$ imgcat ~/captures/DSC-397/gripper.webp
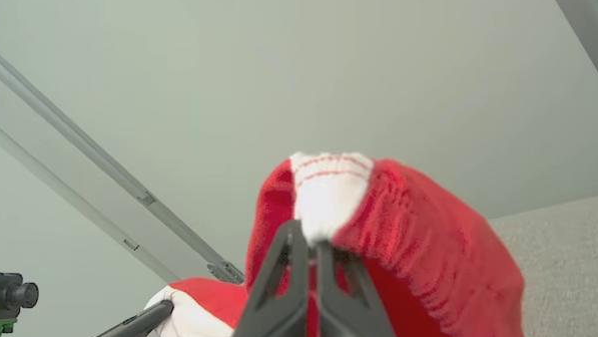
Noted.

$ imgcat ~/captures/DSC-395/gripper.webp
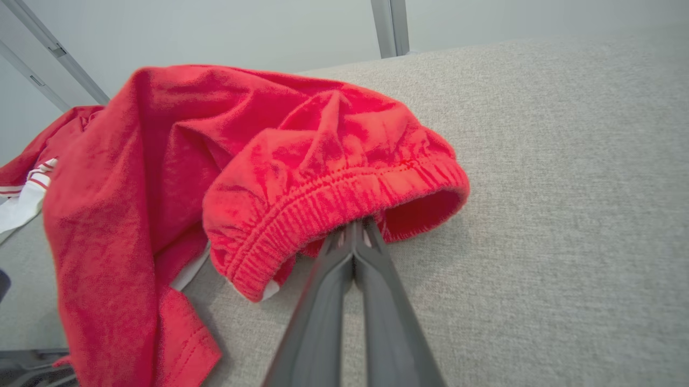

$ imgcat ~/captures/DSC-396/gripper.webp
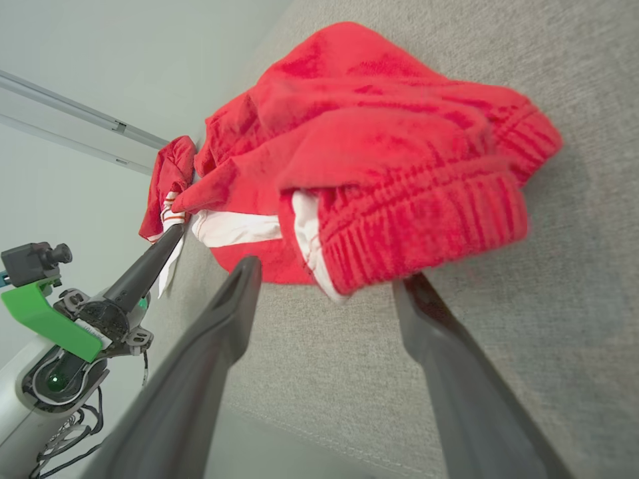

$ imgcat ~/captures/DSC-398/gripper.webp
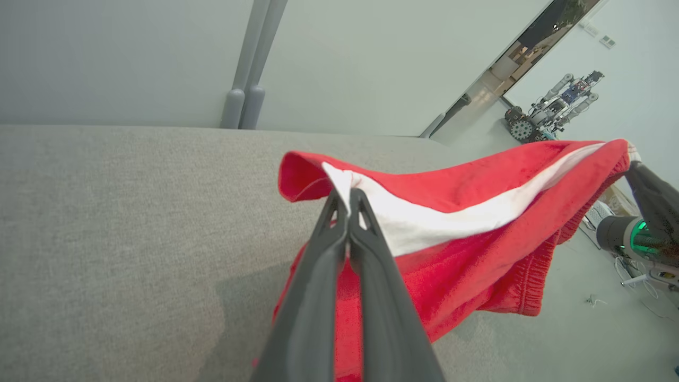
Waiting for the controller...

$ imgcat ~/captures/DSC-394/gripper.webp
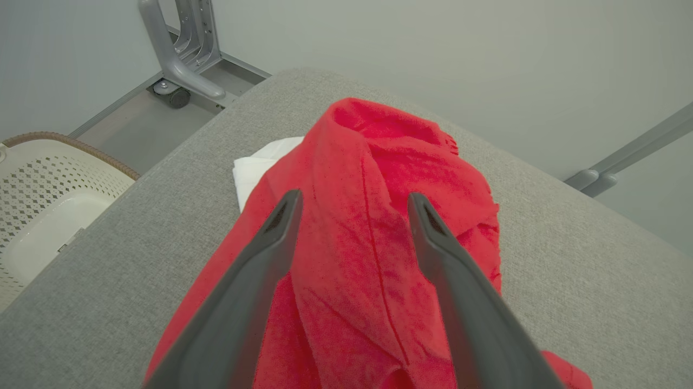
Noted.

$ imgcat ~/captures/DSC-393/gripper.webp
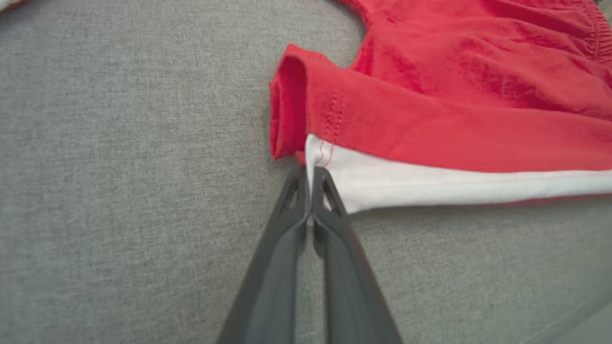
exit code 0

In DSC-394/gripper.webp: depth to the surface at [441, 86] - 511 mm.
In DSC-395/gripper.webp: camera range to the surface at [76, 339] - 108 mm.
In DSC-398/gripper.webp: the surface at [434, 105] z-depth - 1043 mm.
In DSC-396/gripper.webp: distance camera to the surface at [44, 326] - 228 mm.
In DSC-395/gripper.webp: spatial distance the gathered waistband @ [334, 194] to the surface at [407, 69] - 233 mm.
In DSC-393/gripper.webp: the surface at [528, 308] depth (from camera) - 142 mm.
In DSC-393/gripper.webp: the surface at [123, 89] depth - 115 mm.
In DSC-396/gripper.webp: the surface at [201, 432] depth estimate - 63 mm.
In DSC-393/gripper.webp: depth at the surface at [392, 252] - 125 mm.
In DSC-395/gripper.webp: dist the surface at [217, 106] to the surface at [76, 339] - 123 mm.
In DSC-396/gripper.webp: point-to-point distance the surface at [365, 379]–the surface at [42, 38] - 1037 mm.
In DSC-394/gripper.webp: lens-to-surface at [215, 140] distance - 213 mm.
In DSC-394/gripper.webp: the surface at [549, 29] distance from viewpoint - 384 mm.
